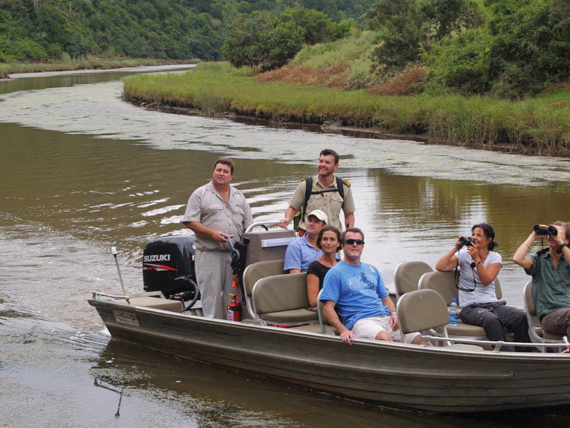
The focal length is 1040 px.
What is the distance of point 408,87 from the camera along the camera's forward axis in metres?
33.8

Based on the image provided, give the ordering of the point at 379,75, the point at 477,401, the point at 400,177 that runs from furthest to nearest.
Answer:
the point at 379,75 → the point at 400,177 → the point at 477,401

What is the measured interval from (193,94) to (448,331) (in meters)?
32.6

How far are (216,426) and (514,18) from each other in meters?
26.7

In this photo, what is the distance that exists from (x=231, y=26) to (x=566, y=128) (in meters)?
40.0

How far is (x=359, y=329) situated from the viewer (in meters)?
7.11

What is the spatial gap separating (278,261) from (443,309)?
4.77ft

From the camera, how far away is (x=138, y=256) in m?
12.1

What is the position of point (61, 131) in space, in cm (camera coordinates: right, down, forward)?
(-645, -238, 2985)

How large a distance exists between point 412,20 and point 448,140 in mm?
14714

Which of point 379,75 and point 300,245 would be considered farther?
point 379,75

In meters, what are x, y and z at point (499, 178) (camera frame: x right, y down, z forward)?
(3.90, -0.64, 18.90)

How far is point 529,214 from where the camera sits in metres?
14.8

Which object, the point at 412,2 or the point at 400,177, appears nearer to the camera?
the point at 400,177

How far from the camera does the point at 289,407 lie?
727cm

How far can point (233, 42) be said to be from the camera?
58844 mm

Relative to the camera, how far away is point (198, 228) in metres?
8.08

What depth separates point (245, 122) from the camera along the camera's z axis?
112 ft

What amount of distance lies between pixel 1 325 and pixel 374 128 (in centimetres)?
2091

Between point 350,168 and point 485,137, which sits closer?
point 350,168

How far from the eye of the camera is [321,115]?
1245 inches

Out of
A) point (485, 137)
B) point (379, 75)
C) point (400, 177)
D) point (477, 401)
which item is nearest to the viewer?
point (477, 401)

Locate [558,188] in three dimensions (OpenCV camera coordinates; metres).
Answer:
(4.59, -0.42, 17.49)
